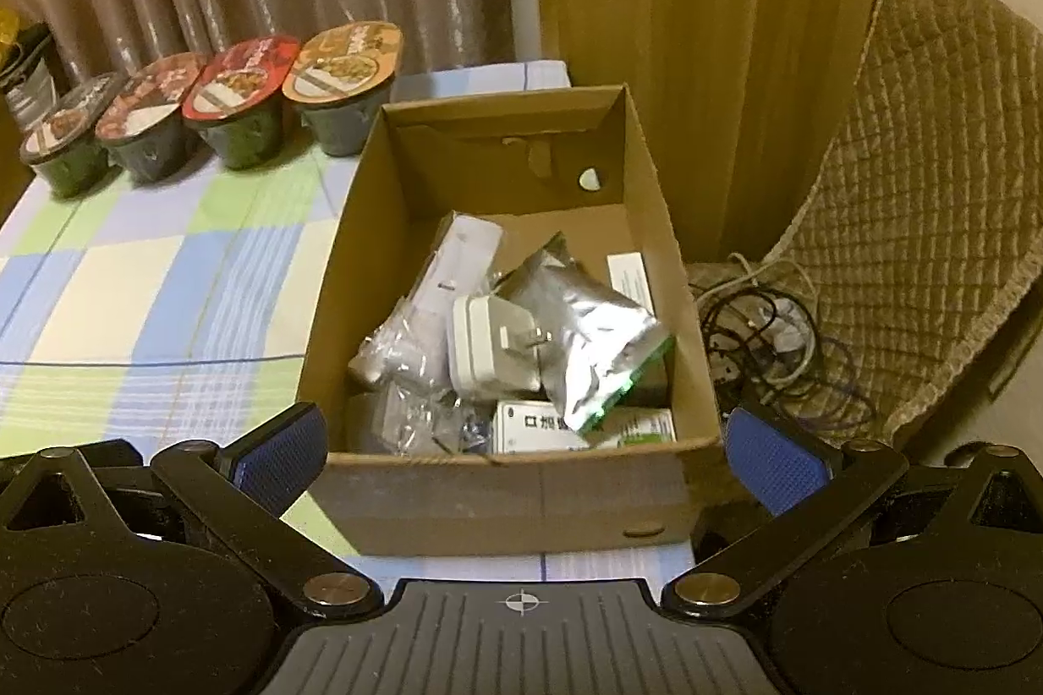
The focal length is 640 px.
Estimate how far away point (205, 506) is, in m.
0.070
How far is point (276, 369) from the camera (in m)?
0.485
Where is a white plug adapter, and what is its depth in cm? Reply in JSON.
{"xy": [494, 343], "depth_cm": 36.9}
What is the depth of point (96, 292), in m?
0.567
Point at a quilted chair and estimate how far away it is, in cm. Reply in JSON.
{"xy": [946, 211], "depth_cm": 59.6}
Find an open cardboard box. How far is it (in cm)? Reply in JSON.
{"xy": [340, 262], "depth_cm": 40.2}
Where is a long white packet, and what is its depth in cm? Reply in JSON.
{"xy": [459, 262], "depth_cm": 43.6}
